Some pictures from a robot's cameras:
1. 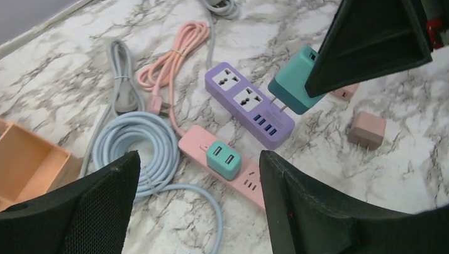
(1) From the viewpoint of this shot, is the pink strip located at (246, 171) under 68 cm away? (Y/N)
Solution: Y
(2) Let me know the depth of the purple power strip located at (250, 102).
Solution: 41.3 cm
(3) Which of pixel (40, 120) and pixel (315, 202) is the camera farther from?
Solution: Pixel (40, 120)
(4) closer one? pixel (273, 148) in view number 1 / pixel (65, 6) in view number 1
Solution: Pixel (273, 148) in view number 1
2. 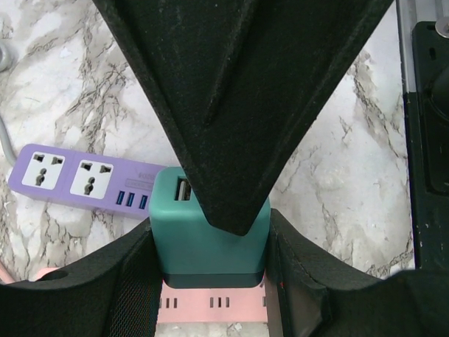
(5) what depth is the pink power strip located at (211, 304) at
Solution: 25.4 cm
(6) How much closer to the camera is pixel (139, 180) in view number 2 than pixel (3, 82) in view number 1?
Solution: 17.2 cm
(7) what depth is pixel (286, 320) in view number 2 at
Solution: 8.7 cm
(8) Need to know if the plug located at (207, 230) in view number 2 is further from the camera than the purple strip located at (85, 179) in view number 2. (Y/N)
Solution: N
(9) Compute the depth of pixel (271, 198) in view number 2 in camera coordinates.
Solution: 30.8 cm
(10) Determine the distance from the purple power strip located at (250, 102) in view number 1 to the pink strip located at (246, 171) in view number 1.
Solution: 10.8 cm
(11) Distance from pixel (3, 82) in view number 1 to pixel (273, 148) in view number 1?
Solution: 48.2 cm
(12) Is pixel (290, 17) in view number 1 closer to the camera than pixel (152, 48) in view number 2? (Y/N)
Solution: N
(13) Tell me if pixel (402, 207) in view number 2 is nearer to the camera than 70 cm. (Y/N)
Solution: Y
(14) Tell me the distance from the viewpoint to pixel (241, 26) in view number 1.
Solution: 52.5 cm
